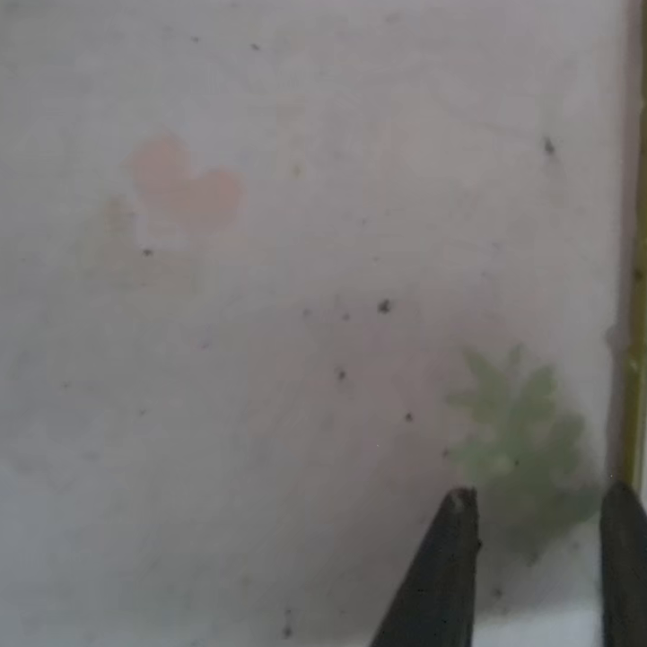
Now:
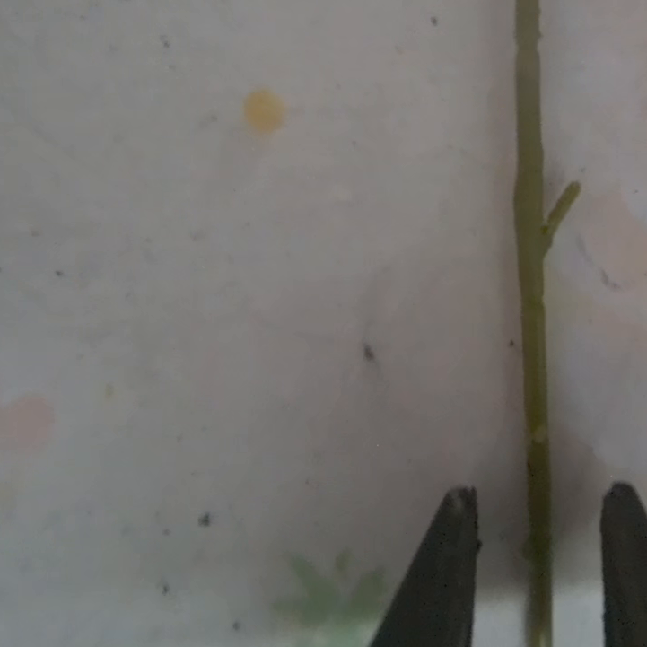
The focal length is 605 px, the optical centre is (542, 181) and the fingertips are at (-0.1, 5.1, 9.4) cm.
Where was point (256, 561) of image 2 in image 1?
[431, 352]
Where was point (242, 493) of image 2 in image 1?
[422, 281]
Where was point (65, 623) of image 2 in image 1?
[242, 404]
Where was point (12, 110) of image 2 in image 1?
out of view
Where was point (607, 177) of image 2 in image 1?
out of view
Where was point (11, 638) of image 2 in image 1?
[188, 416]
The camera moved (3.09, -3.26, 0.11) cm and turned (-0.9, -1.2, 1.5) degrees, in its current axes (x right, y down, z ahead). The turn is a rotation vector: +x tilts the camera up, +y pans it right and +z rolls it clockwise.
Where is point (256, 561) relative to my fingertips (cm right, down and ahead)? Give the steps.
In image 1: (431, 352)
Lens distortion: small
With the camera's turn undone = (431, 352) rotated by (0.9, 1.2, -1.5) degrees = (449, 344)
Parallax in y = 344 − 561 = -217 px
Pixels from centre = 344 − 181 = 163 px
Depth = (focal length × move down − pixels from centre × move ahead) / parallax = (605 × (-3.26) − 163 × 0.11) / (-217) = (-1972.3 − 17.93) / (-217) = -1990.23 / (-217) = 9.2 cm
Right of the camera ≈ -4.3 cm
Down from the camera ≈ 5.4 cm
Offset = (right, down, depth) − fingertips = (-4.3, 5.4, 9.2) − (-0.1, 5.1, 9.4) = (-4.2, 0.3, -0.2) cm
Would closing now pinch that exact spot? maybe
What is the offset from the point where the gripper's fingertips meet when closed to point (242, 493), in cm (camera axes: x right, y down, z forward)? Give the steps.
In image 1: (422, 281)
Lens distortion: small
With the camera's turn undone = (422, 281) rotated by (0.9, 1.2, -1.5) degrees = (438, 274)
Parallax in y = 274 − 493 = -219 px
Pixels from centre = 274 − 181 = 93 px
Depth = (focal length × move down − pixels from centre × move ahead) / parallax = (605 × (-3.26) − 93 × 0.11) / (-219) = (-1972.3 − 10.23) / (-219) = -1982.53 / (-219) = 9.1 cm
Right of the camera ≈ -4.5 cm
Down from the camera ≈ 4.4 cm
Offset = (right, down, depth) − fingertips = (-4.5, 4.4, 9.1) − (-0.1, 5.1, 9.4) = (-4.4, -0.7, -0.3) cm
Would closing now pinch that exact spot? maybe
